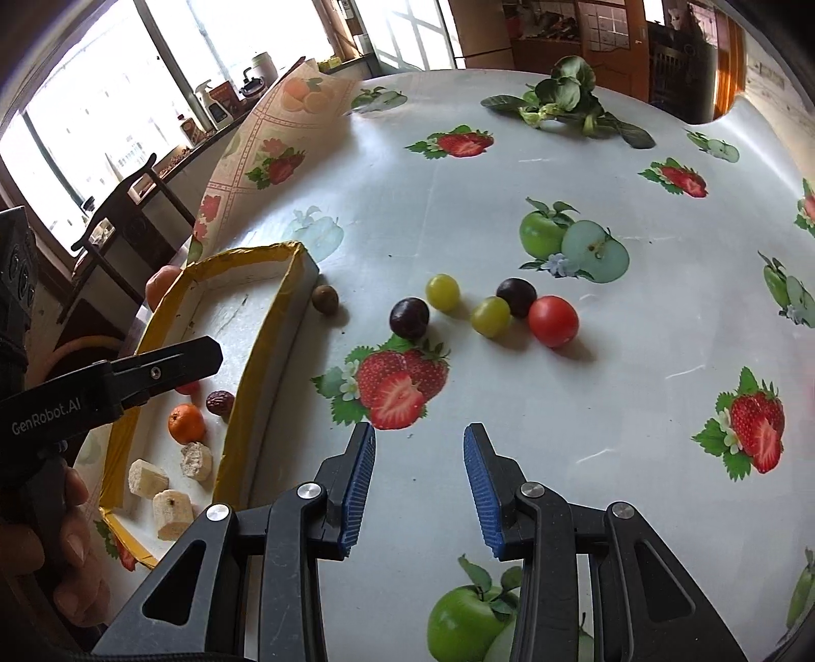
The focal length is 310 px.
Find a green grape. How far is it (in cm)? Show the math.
Position in the image: (490, 315)
Opposite edges: (477, 332), (508, 304)
Size in pixels = sqrt((508 - 477)**2 + (332 - 304)**2) = 42 px
Real size ~ 2.6 cm
Depth = focal length * real size / size in pixels = 310 * 2.6 / 42 = 19.2 cm
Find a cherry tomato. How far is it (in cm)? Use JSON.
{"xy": [553, 321], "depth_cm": 16.9}
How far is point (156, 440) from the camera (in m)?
0.225
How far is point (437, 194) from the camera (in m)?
0.264
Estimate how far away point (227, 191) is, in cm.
35.1
